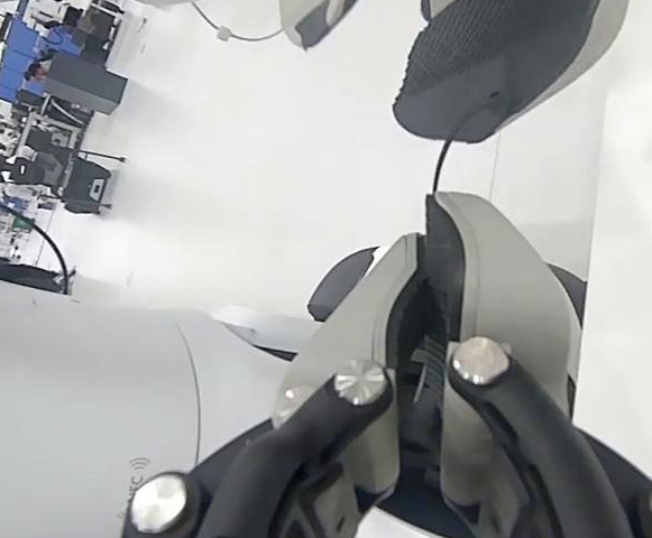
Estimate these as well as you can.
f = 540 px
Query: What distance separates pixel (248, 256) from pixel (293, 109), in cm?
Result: About 66.3 centimeters.
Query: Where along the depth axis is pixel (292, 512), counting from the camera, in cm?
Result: Roughly 7.3 centimeters from the viewpoint.
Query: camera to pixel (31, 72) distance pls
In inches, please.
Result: Around 158.1 inches.
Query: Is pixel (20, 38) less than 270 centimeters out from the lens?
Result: no
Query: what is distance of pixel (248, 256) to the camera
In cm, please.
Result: Close to 237.3 centimeters.
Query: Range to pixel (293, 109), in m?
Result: Depth: 2.333 meters.
